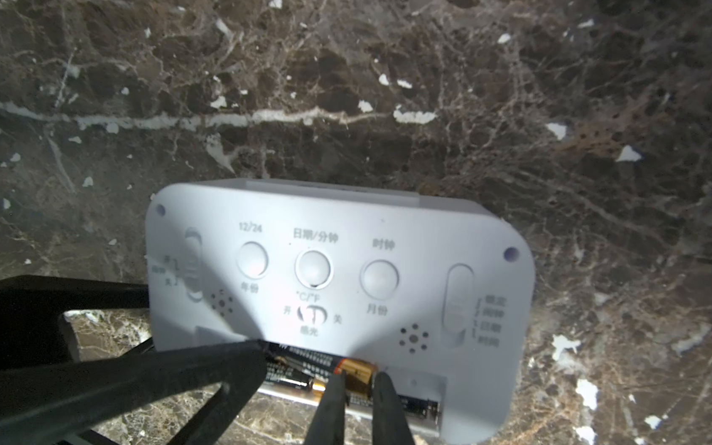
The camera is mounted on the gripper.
| distance between point (677, 389) and the battery located at (352, 368) | 145 mm |
| measured depth of point (392, 42) | 123 mm |
| point (614, 126) camera range | 112 mm |
| additional distance the battery located at (352, 368) beyond point (99, 404) | 28 mm |
